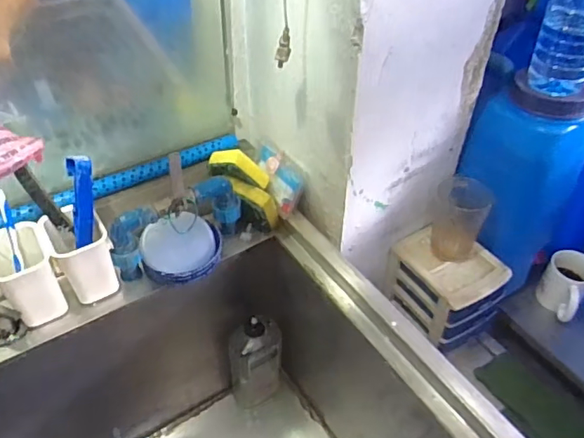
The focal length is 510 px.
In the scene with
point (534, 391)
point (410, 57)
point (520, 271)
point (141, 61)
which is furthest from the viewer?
point (520, 271)

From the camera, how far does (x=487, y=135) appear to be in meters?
0.854

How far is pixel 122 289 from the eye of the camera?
77.4cm

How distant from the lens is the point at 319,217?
0.840m

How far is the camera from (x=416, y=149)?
0.786 metres

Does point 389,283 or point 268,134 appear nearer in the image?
point 268,134

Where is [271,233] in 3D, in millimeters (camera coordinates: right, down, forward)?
(-34, 24, 842)

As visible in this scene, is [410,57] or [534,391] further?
[534,391]

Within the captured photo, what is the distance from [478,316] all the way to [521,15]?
606 millimetres

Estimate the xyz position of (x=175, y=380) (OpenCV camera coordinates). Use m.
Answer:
(-0.235, 0.325, 1.038)

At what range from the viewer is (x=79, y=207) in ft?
2.199

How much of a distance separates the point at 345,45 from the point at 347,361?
0.720 meters

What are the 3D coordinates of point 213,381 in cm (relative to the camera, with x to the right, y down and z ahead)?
(-16.0, 33.3, 105.8)

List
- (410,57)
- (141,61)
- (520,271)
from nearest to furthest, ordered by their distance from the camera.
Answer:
(410,57) → (141,61) → (520,271)

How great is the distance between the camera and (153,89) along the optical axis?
75.7cm

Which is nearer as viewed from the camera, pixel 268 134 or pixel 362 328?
pixel 362 328

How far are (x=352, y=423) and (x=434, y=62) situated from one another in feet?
2.361

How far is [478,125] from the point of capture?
2.826ft

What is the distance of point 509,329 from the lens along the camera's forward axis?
1.008 meters

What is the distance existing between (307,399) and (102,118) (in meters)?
0.692

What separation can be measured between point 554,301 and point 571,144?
1.137 ft

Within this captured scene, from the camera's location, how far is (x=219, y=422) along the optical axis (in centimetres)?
105.0

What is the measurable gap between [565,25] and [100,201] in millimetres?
715
